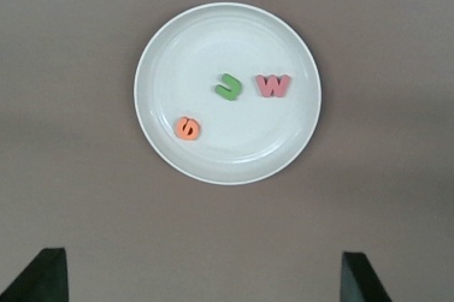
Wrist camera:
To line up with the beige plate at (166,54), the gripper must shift left.
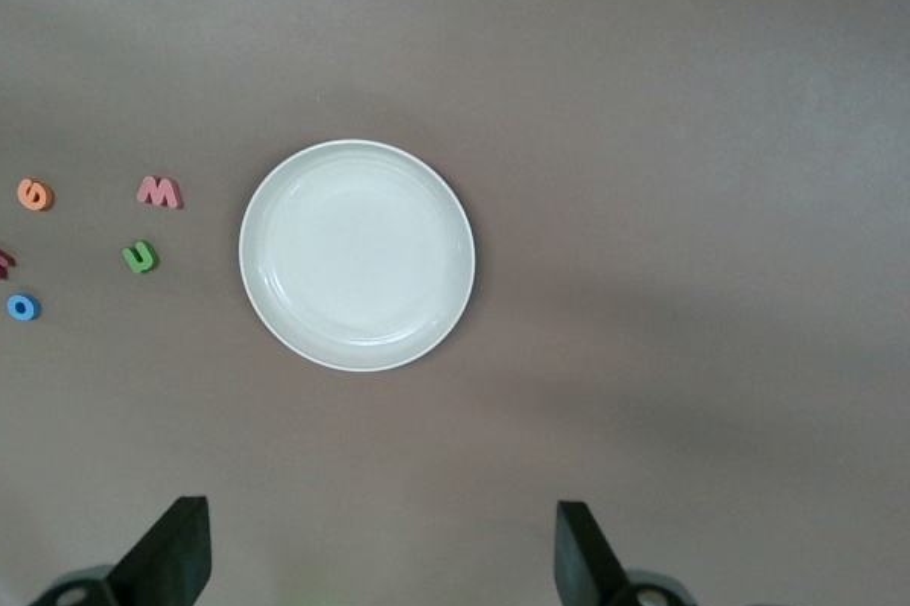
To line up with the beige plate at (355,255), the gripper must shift left.
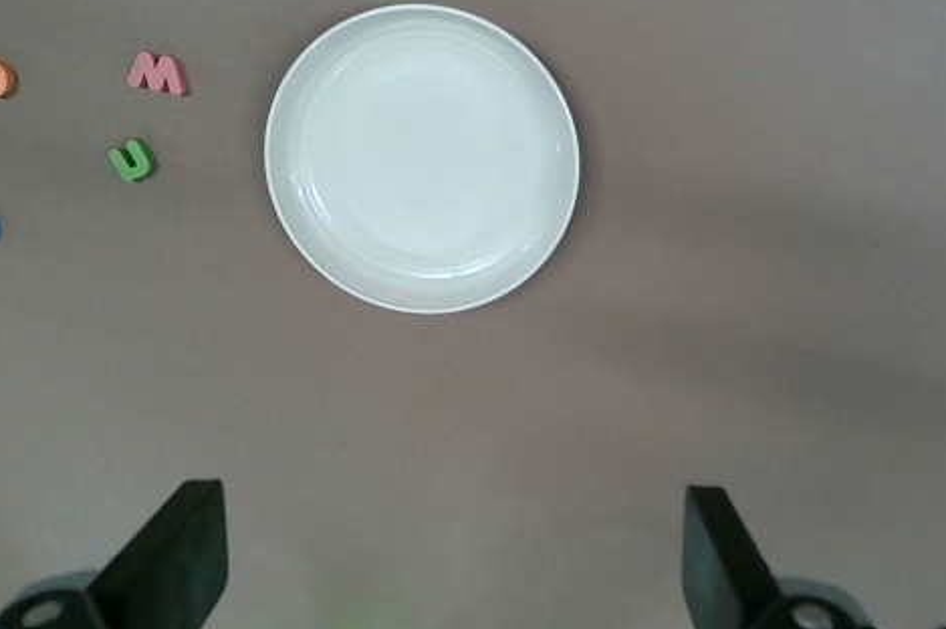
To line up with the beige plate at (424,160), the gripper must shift left.
